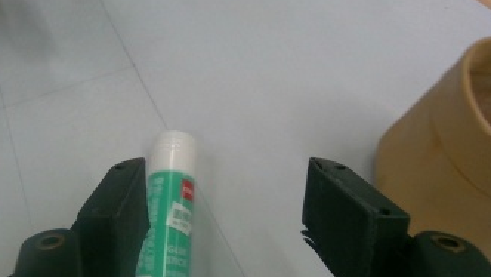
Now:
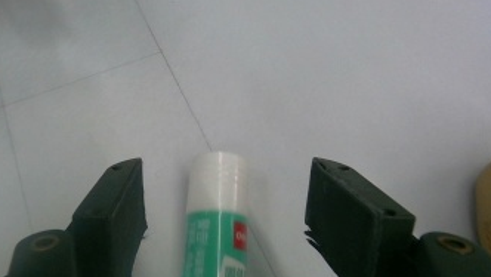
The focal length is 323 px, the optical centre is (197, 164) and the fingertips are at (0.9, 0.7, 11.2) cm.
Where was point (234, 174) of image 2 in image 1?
[185, 146]
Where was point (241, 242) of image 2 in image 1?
[189, 195]
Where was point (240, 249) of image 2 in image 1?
[187, 199]
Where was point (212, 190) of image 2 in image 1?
[165, 157]
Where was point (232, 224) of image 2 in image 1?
[181, 182]
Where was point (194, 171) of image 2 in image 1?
[154, 146]
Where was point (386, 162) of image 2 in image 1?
[309, 142]
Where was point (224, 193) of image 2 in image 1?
[175, 159]
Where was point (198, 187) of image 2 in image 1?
[156, 156]
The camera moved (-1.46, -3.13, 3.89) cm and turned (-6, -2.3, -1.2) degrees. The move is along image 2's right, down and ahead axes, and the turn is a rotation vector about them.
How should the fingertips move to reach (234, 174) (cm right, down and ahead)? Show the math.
In image 1: (185, 146)
Lens distortion: small
Corrected for the turn = (185, 146) rotated by (6, 2.3, 1.2) degrees = (199, 112)
Shift in y = 112 - 174 = -62 px
Pixels from centre = 112 - 164 = -52 px
Depth = (focal length * move down - pixels from centre * move ahead) / shift = (323 * (-3.13) - (-52) * 3.89) / (-62) = (-1010.99 - (-202.28)) / (-62) = -808.71 / (-62) = 13.0 cm
Right of the camera = (x - centre x) * depth / focal length = (234 - 197) * 13.0 / 323 = 1.5 cm
Down from the camera = (y - centre y) * depth / focal length = (174 - 164) * 13.0 / 323 = 0.4 cm
From the fingertips = (right, down, depth) - fingertips = (1.5, 0.4, 13.0) - (0.9, 0.7, 11.2) = (0.6, -0.3, 1.8) cm
Between the fingers? no
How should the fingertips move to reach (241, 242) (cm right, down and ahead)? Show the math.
In image 1: (189, 195)
Lens distortion: small
Corrected for the turn = (189, 195) rotated by (6, 2.3, 1.2) degrees = (202, 161)
Shift in y = 161 - 242 = -81 px
Pixels from centre = 161 - 164 = -3 px
Depth = (focal length * move down - pixels from centre * move ahead) / shift = (323 * (-3.13) - (-3) * 3.89) / (-81) = (-1010.99 - (-11.67)) / (-81) = -999.32 / (-81) = 12.3 cm
Right of the camera = (x - centre x) * depth / focal length = (241 - 197) * 12.3 / 323 = 1.7 cm
Down from the camera = (y - centre y) * depth / focal length = (242 - 164) * 12.3 / 323 = 3.0 cm
From the fingertips = (right, down, depth) - fingertips = (1.7, 3.0, 12.3) - (0.9, 0.7, 11.2) = (0.8, 2.3, 1.1) cm
Between the fingers? no
